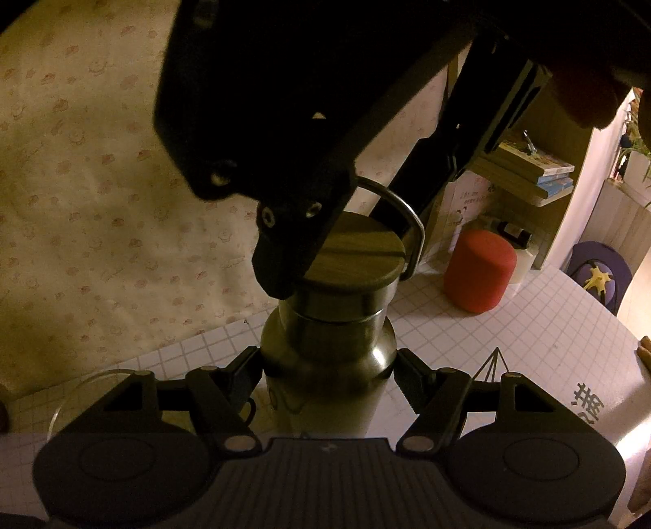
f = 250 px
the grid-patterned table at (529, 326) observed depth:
27 cm
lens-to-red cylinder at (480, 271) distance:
27 cm
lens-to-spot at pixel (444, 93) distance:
21 cm
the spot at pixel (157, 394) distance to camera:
7 cm
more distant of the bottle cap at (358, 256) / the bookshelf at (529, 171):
the bookshelf
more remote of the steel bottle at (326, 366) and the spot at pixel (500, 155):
the spot at pixel (500, 155)
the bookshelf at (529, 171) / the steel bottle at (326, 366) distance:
29 cm
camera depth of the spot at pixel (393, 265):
9 cm
